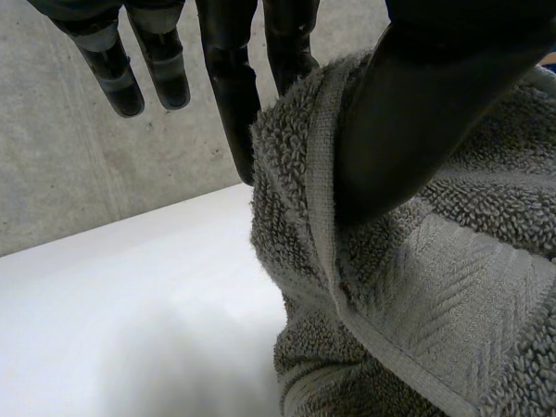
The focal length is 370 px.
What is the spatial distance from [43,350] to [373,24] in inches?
35.42

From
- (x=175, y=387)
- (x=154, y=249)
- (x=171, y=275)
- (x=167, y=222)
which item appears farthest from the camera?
(x=167, y=222)

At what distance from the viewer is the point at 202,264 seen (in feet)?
1.384

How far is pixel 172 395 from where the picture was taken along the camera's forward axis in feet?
0.796

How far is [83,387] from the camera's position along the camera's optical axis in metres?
0.263

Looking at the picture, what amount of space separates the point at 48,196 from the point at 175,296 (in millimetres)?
370

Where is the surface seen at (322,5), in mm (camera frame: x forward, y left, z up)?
(785, -96, 442)

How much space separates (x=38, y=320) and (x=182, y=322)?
6.43 inches

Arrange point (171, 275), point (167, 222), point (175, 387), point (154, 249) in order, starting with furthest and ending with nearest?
point (167, 222), point (154, 249), point (171, 275), point (175, 387)

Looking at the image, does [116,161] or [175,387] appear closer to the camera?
[175,387]

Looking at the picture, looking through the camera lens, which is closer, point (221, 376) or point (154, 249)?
point (221, 376)

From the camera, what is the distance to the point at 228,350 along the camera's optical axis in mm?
274

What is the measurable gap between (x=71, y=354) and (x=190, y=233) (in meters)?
0.244

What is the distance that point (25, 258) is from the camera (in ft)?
1.806

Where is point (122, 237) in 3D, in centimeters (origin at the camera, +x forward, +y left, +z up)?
(56.0, 23.9, -4.5)

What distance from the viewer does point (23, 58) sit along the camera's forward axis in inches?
21.27

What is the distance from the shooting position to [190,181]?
71.0cm

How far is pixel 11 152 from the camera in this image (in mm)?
555

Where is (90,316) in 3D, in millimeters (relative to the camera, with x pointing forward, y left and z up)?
(355, 183, -106)

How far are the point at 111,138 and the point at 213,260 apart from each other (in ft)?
1.112

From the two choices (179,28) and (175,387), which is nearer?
(175,387)

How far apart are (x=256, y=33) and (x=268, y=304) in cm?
58.6

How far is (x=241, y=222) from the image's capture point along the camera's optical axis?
53.5cm
